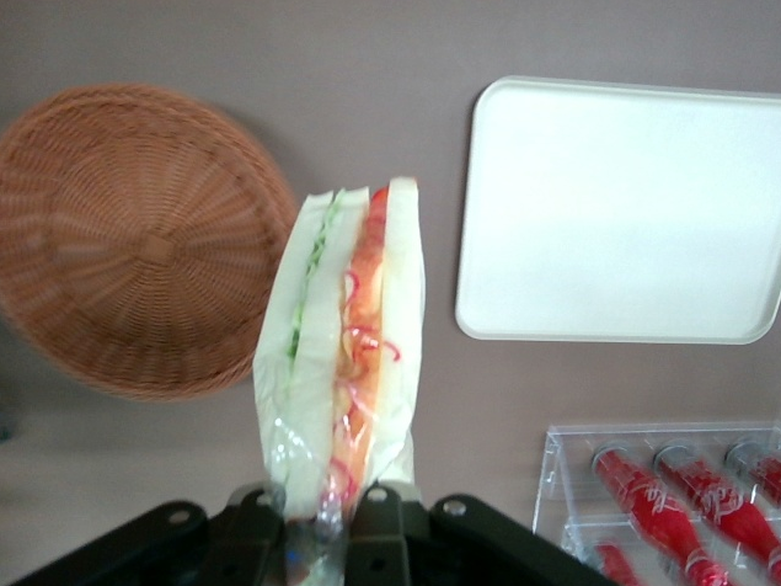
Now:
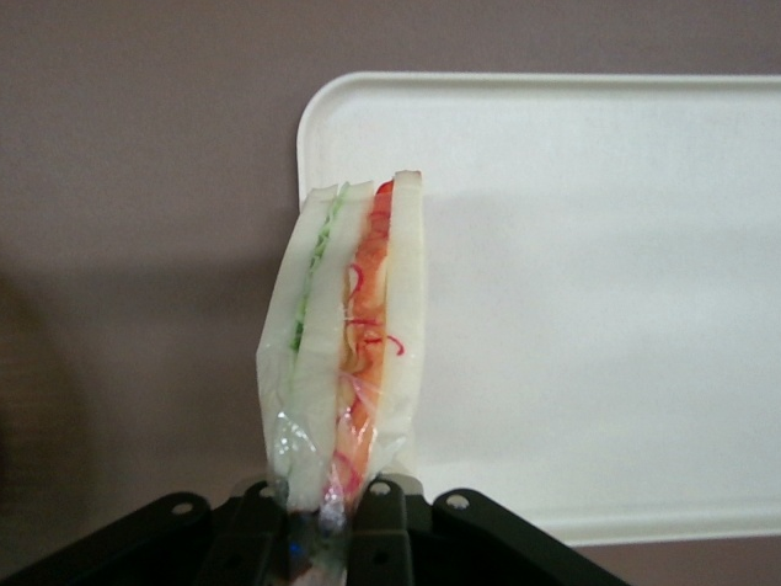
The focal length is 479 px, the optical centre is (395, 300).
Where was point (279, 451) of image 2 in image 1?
moved
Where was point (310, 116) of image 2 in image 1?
[483, 99]
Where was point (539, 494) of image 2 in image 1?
[573, 315]
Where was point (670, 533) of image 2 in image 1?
[640, 343]
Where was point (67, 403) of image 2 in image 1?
hidden
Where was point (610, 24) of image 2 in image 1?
[640, 60]
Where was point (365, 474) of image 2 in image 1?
moved
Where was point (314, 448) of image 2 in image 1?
moved
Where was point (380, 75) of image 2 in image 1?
[520, 80]
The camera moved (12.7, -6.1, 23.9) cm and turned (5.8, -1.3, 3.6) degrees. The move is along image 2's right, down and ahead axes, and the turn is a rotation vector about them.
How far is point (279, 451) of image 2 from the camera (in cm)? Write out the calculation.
Match in image 1: it moved, so can't triangulate
Depth by eye: about 12.0 cm
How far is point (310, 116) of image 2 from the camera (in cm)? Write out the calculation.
Match in image 1: (483, 99)
Lens distortion: small
With the camera's turn undone = (483, 99) rotated by (-5.8, 1.3, -3.6) degrees = (480, 148)
Parallax in x = 480 - 310 = 170 px
Pixels from centre = 480 - 395 = 85 px
Depth = (focal length * move right - pixels from centre * move ahead) / parallax = (479 * 12.7 - 85 * 23.9) / 170 = (6083.3 - 2031.5) / 170 = 4051.8 / 170 = 23.8 cm
